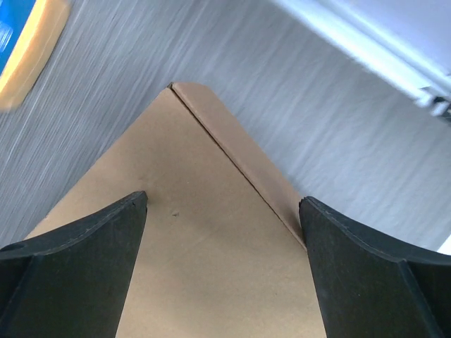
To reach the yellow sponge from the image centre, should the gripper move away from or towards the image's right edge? away from
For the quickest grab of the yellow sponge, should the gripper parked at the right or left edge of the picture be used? left
